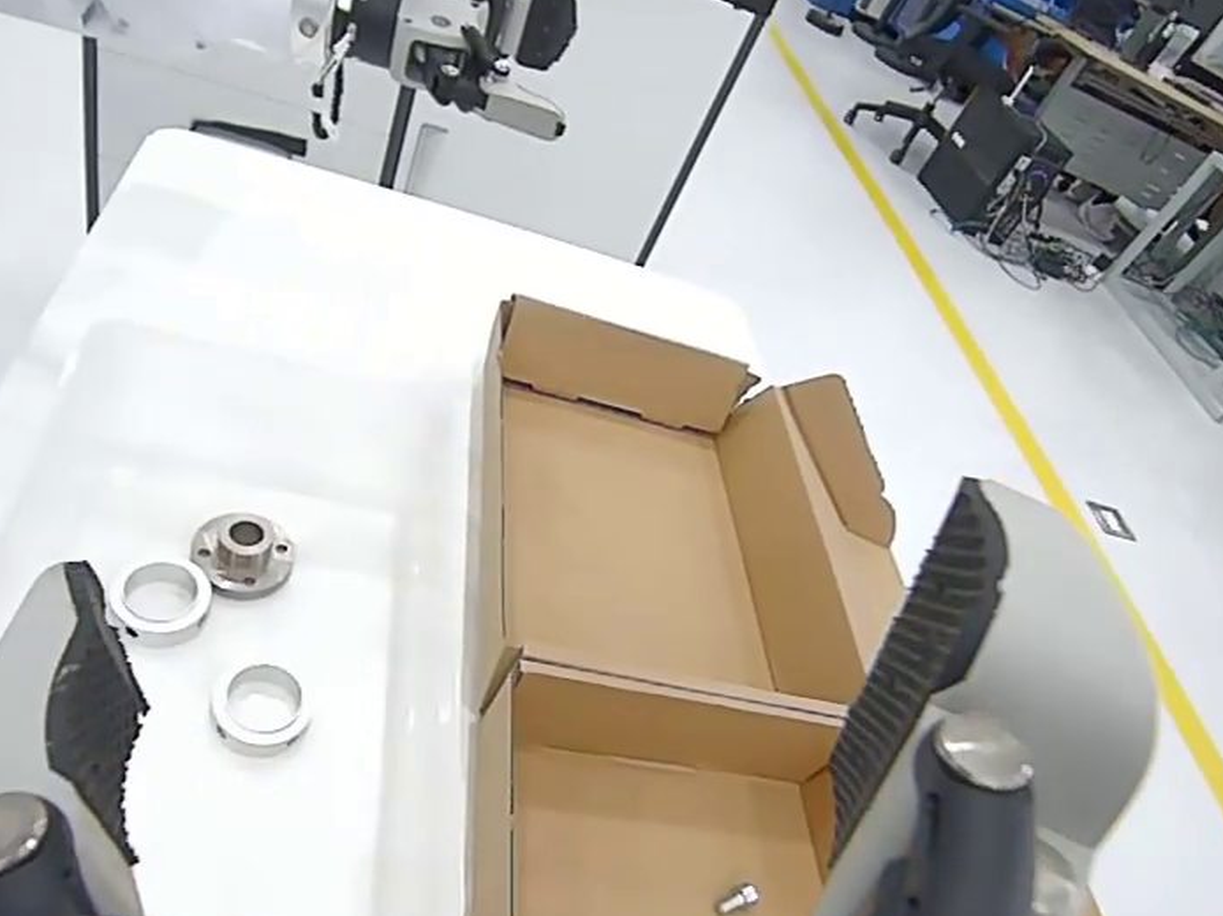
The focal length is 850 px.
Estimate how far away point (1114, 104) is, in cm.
346.3
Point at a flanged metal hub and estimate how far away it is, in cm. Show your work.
Position in the image: (244, 546)
Edges: (189, 556), (291, 556)
Size in the image = 291 − 189 = 102 px
Physical size ≈ 5.3 cm
Distance = focal length × physical size ÷ size in the image = 850 × 5.3 ÷ 102 = 44.2 cm
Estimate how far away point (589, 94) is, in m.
1.02
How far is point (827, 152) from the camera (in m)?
3.58
